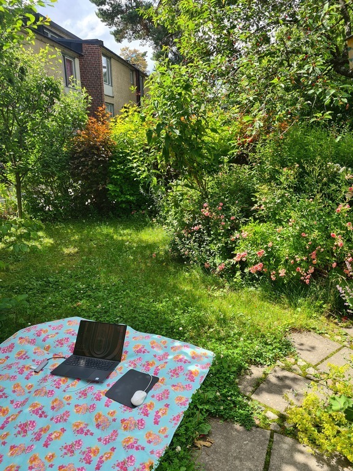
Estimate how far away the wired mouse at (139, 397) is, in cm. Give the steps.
Edge pixels: (144, 390), (134, 406)
Actual size ≈ 10.0 cm
Apparent size = sqrt((144 - 134)^2 + (406 - 390)^2) = 19 px
Focal length ≈ 350 px
Depth = focal length * actual size / apparent size = 350 * 10.0 / 19 = 184.2 cm
